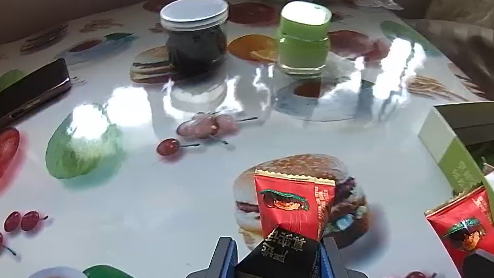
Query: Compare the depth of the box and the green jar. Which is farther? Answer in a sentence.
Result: That would be the green jar.
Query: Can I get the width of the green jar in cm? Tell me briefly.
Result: Something like 5.1 centimetres.
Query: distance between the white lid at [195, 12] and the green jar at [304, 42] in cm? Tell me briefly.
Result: ~11.1 centimetres
